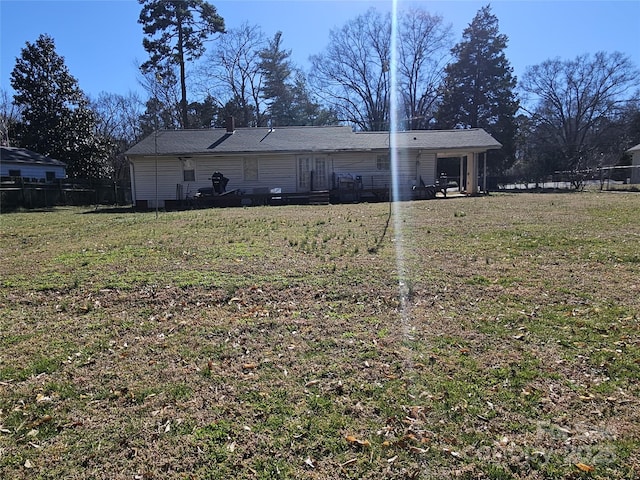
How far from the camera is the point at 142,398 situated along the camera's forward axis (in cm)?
303

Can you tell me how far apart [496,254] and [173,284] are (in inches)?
205

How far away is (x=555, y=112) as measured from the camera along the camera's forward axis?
160ft

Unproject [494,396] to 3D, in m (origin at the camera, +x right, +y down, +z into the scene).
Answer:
(1.24, 1.12, 2.96)

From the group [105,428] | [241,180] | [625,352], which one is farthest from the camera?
[241,180]

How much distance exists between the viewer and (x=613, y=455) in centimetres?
237

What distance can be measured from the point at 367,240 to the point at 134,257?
436cm

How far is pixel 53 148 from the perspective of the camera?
2920 cm

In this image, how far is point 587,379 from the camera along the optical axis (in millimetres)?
3154

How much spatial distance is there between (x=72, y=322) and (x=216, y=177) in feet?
52.6

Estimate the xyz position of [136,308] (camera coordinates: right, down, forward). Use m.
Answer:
(-2.13, 0.80, 4.84)

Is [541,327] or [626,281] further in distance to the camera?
[626,281]

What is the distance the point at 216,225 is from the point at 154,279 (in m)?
5.47

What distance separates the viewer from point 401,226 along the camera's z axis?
34.1 feet

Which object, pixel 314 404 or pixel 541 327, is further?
pixel 541 327

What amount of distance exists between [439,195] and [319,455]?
22.9 m

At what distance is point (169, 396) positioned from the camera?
3.05m

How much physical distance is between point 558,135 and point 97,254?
5450 centimetres

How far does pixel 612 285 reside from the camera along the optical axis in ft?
17.3

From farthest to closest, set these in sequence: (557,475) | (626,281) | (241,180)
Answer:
1. (241,180)
2. (626,281)
3. (557,475)

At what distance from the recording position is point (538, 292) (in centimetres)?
511

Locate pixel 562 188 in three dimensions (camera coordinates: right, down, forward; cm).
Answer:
(1750, -372, 3000)

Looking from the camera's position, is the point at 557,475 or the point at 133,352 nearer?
the point at 557,475
